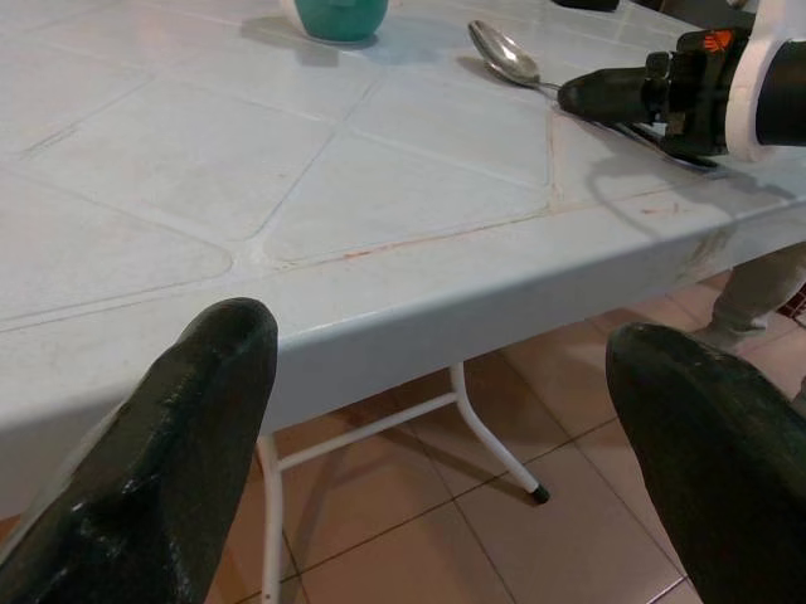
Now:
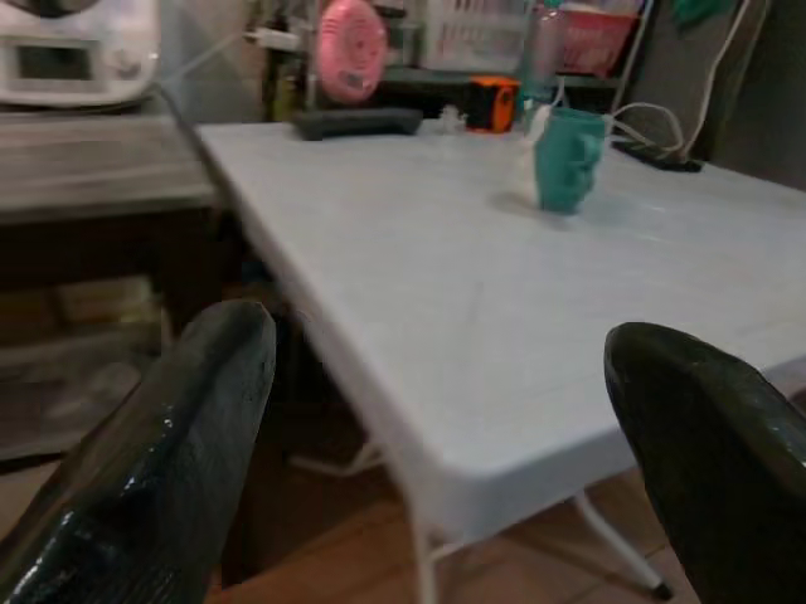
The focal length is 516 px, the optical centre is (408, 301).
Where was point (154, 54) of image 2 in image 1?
out of view
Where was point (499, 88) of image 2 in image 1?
out of view
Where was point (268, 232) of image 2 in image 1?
out of view
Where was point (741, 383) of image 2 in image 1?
on the gripper
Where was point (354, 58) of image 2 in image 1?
out of view
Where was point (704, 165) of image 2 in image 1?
[629, 2]
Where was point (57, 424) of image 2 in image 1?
out of view
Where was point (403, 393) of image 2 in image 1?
out of view
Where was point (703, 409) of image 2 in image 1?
on the gripper
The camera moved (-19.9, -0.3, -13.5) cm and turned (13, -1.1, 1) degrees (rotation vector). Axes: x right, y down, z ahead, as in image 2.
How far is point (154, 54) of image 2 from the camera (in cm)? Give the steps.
Match in image 1: out of view, so can't triangulate
Depth by eye ≈ 77.6 cm
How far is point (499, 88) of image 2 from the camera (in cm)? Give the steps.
Match in image 1: out of view, so can't triangulate
Depth by eye ≈ 84.6 cm
